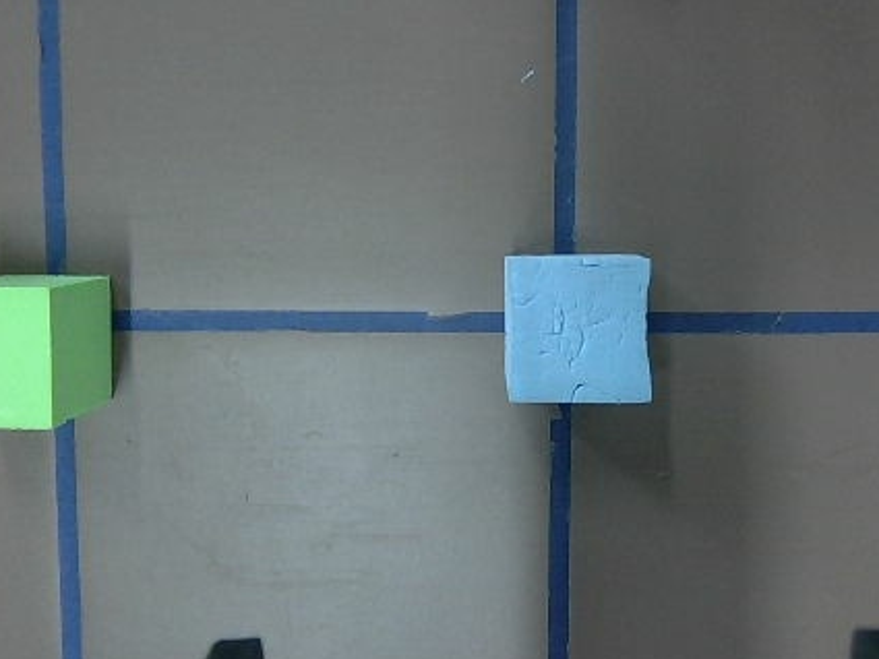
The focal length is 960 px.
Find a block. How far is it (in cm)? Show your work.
Location: (9, 350)
Edges: (10, 277), (10, 428)
Size in pixels = 428 - 277 = 151 px
Physical size: about 6.4 cm
Depth = focal length * physical size / size in pixels = 960 * 6.4 / 151 = 40.7 cm
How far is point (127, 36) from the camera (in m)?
0.449
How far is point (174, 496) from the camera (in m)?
0.469
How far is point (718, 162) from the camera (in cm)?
44.6
